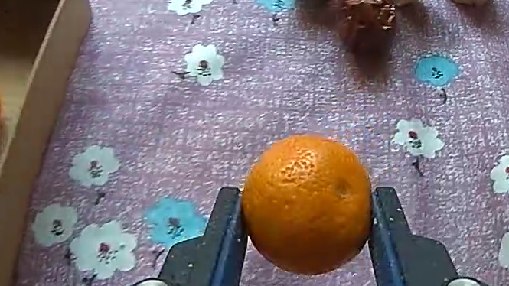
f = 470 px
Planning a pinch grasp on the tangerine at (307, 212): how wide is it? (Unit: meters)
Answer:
0.031
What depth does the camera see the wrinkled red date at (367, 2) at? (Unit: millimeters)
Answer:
198
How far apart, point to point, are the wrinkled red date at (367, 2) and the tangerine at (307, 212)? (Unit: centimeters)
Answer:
11.6
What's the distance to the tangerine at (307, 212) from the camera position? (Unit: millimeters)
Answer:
103
